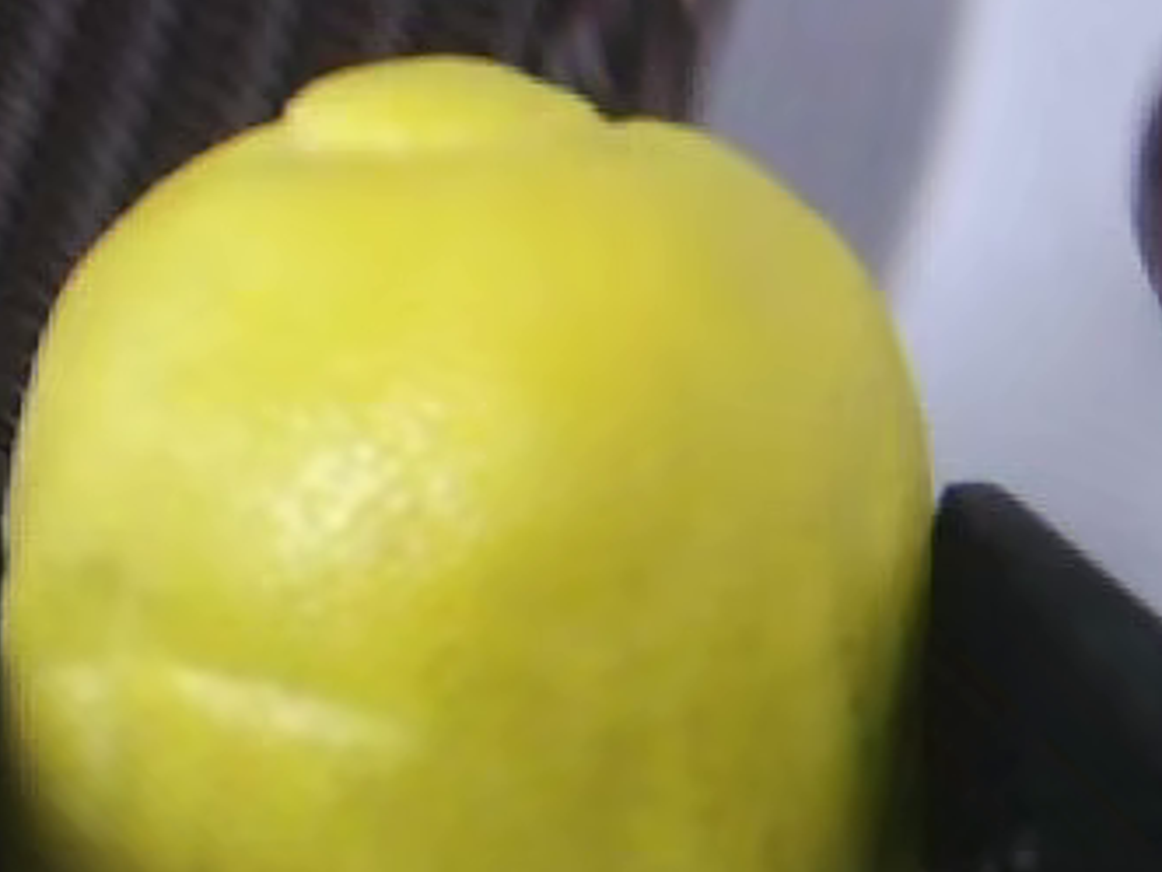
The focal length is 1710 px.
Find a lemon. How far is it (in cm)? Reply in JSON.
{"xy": [470, 646], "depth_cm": 8.6}
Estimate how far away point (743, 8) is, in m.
0.29
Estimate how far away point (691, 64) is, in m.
0.18
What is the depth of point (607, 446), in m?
0.09
